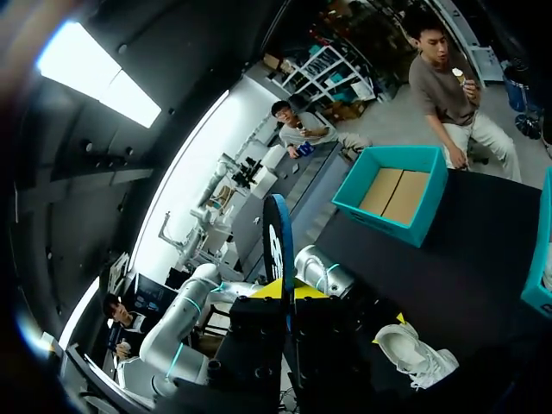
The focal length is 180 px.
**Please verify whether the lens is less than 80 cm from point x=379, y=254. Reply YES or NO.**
YES.

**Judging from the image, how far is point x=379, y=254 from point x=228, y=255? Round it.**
About 245 cm.

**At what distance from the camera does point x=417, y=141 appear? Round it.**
About 159 cm.

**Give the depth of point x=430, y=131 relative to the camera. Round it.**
About 146 cm.

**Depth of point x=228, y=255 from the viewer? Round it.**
About 261 cm.

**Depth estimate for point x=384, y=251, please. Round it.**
About 56 cm.

